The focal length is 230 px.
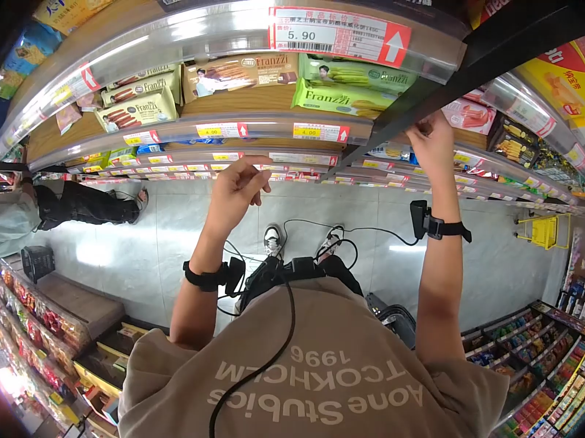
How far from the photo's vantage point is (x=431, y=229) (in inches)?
12.90

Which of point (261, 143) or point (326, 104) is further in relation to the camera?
point (261, 143)

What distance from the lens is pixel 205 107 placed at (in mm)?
338

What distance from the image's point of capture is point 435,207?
316mm

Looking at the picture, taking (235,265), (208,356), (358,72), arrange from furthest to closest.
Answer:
1. (235,265)
2. (358,72)
3. (208,356)

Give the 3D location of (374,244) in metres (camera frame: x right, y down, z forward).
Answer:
(0.541, 0.168, 1.421)

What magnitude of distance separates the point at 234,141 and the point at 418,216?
1.614 ft

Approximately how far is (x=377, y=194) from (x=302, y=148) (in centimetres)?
98.2

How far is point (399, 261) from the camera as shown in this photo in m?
1.488

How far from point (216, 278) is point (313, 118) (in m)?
0.326

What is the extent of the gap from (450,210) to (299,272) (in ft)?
1.146

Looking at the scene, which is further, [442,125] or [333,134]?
[333,134]

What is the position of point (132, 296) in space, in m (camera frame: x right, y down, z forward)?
(-1.366, 0.649, 1.477)

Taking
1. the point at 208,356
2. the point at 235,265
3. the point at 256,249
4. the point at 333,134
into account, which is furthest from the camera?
the point at 256,249

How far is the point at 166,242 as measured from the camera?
1500mm

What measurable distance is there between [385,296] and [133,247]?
1962mm

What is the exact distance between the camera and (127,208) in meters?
1.252

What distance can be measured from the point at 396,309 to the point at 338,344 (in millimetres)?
929

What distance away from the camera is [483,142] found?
0.333 m

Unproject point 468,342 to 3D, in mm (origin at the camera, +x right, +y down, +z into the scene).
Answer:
(1505, 1067, 1267)

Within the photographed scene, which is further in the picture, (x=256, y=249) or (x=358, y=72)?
(x=256, y=249)

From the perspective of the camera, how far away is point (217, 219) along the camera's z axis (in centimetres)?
33.0

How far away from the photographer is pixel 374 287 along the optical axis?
4.830ft
